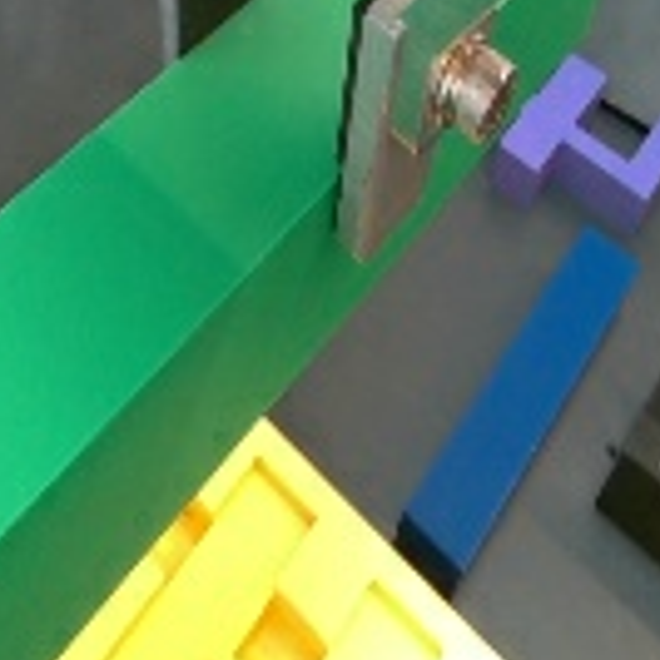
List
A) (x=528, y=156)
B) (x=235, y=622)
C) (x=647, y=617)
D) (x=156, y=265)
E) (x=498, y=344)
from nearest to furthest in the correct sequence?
(x=156, y=265)
(x=235, y=622)
(x=647, y=617)
(x=498, y=344)
(x=528, y=156)

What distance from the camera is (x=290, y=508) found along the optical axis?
39.4 cm

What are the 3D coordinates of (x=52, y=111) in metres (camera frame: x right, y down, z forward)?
(-0.167, -0.099, 0.449)

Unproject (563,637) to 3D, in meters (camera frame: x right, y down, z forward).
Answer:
(0.119, 0.119, 0.423)

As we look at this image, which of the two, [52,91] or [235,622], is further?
[52,91]

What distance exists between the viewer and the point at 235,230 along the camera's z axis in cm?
14.7

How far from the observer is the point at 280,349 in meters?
0.167

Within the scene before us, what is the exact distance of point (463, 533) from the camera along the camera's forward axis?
403 millimetres

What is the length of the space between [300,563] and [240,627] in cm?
3.6

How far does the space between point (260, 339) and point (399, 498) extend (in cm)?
30.6

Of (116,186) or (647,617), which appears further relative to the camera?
(647,617)

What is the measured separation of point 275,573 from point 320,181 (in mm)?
251

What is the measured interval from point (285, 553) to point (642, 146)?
337mm

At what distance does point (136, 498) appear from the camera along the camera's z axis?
144 mm

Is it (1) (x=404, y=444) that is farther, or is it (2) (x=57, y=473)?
(1) (x=404, y=444)

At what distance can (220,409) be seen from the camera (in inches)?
6.14

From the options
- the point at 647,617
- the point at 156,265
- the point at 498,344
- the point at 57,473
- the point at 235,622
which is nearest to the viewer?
the point at 57,473

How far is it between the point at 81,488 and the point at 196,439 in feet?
0.101

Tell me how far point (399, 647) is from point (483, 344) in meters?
0.181

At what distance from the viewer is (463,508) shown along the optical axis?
409mm

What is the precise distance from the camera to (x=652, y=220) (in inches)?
22.07

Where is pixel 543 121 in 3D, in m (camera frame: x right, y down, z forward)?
(0.146, -0.109, 0.554)

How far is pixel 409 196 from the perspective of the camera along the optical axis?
15.9cm
